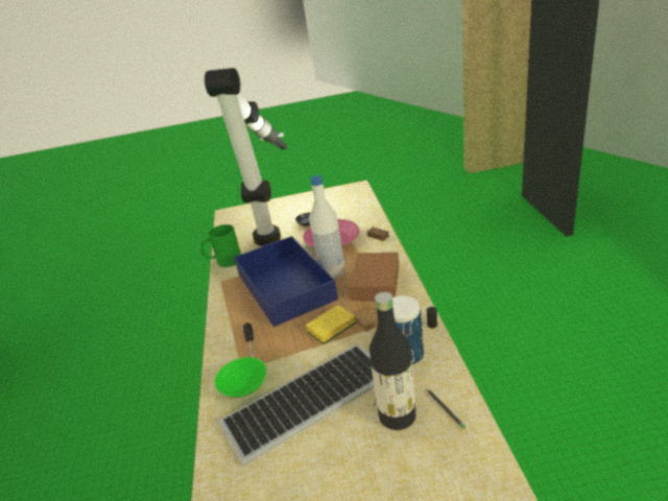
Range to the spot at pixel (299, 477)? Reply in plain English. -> Approximately 983 millimeters.
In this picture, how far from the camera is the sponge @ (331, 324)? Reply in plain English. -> Somewhere near 1301 millimeters.
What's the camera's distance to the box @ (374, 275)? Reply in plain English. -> It's about 1415 millimeters away.
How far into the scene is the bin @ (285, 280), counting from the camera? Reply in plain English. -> Looks like 1534 millimeters.
